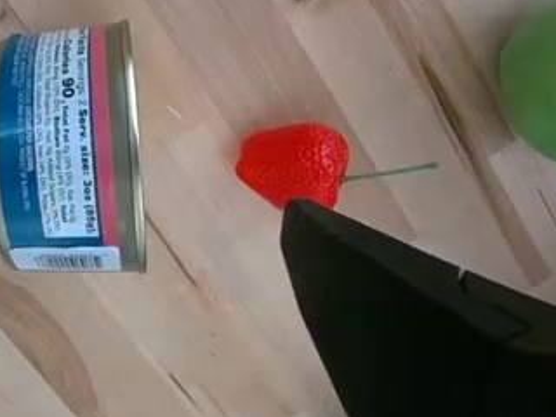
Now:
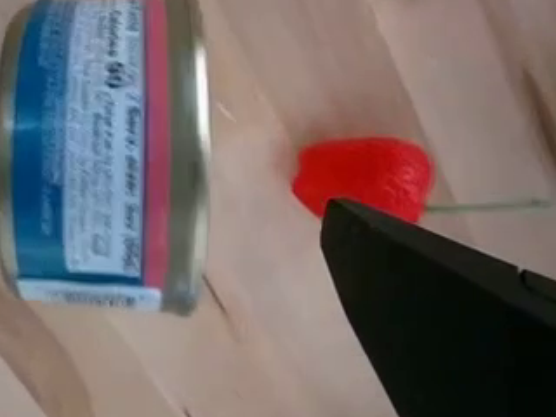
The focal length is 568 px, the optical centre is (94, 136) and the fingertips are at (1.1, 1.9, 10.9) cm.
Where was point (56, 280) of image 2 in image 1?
[39, 247]
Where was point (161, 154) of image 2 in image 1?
[105, 142]
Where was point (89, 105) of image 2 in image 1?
[51, 111]
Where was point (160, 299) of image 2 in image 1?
[119, 255]
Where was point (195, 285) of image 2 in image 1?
[142, 239]
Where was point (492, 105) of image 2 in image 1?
[398, 91]
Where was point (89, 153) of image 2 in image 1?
[52, 146]
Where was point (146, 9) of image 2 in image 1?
[90, 37]
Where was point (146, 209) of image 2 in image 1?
[98, 183]
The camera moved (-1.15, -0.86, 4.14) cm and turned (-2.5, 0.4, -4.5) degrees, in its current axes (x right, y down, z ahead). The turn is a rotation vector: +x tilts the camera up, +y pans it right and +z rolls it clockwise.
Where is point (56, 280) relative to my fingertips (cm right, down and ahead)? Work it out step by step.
In image 1: (39, 247)
Lens distortion: small
With the camera's turn undone = (39, 247) rotated by (2.5, -0.4, 4.5) degrees = (28, 217)
Disparity in y = 217 - 280 = -63 px
Pixels from centre = 217 - 136 = 81 px
Depth = (focal length * move down - pixels from centre * move ahead) / disparity = (568 * (-0.86) - 81 * 4.14) / (-63) = (-488.48 - 335.34) / (-63) = -823.82 / (-63) = 13.1 cm
Right of the camera = (x - centre x) * depth / focal length = (56 - 94) * 13.1 / 568 = -0.9 cm
Down from the camera = (y - centre y) * depth / focal length = (280 - 136) * 13.1 / 568 = 3.3 cm
From the fingertips = (right, down, depth) - fingertips = (-0.9, 3.3, 13.1) - (1.1, 1.9, 10.9) = (-2.0, 1.4, 2.2) cm
Between the fingers? no
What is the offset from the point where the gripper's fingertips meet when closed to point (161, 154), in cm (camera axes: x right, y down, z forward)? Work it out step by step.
In image 1: (105, 142)
Lens distortion: small
With the camera's turn undone = (105, 142) rotated by (2.5, -0.4, 4.5) degrees = (102, 118)
Disparity in x = 102 - 161 = -59 px
Pixels from centre = 102 - 94 = 8 px
Depth = (focal length * move right - pixels from centre * move ahead) / disparity = (568 * (-1.15) - 8 * 4.14) / (-59) = (-653.2 - 33.12) / (-59) = -686.32 / (-59) = 11.6 cm
Right of the camera = (x - centre x) * depth / focal length = (161 - 94) * 11.6 / 568 = 1.4 cm
Down from the camera = (y - centre y) * depth / focal length = (154 - 136) * 11.6 / 568 = 0.4 cm
From the fingertips = (right, down, depth) - fingertips = (1.4, 0.4, 11.6) - (1.1, 1.9, 10.9) = (0.3, -1.5, 0.7) cm
Between the fingers? maybe
